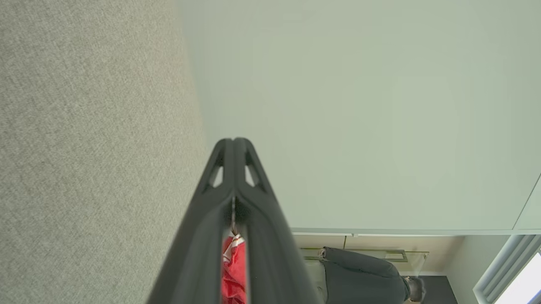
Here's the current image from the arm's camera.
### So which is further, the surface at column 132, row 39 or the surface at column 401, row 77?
The surface at column 401, row 77

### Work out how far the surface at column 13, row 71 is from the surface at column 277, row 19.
About 0.560 m

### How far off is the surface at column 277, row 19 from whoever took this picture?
About 0.611 m

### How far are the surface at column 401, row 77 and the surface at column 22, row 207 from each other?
About 0.721 m

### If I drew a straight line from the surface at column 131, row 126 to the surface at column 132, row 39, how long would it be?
About 0.069 m

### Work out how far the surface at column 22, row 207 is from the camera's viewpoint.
About 0.130 m

